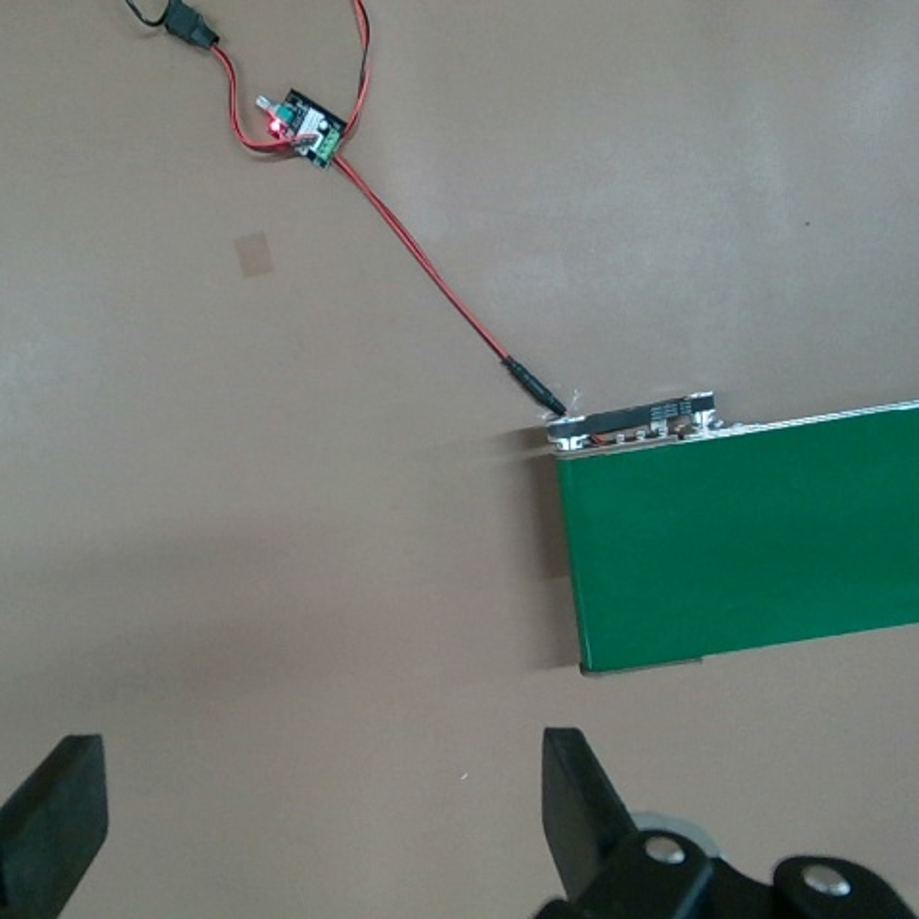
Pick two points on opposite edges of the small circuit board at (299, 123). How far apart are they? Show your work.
Physical size: about 6.8 cm
Edges: (258, 98), (338, 148)
Apparent size = sqrt((338 - 258)^2 + (148 - 98)^2) = 94 px
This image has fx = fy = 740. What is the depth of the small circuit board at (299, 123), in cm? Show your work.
Depth = focal length * physical size / apparent size = 740 * 6.8 / 94 = 53.5 cm
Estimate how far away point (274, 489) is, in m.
0.57
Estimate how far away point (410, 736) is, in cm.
59.0
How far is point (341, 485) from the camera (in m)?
0.57
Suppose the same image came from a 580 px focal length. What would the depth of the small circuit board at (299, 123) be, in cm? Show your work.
Depth = focal length * physical size / apparent size = 580 * 6.8 / 94 = 42.0 cm
